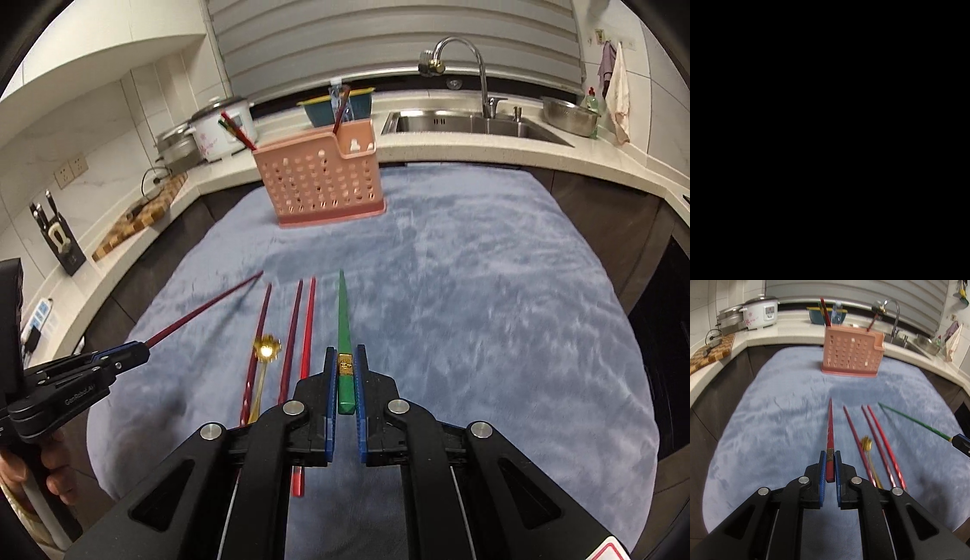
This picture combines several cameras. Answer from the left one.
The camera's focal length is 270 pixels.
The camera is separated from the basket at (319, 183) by 379mm.
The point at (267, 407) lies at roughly 217mm from the camera.
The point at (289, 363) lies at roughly 246mm from the camera.
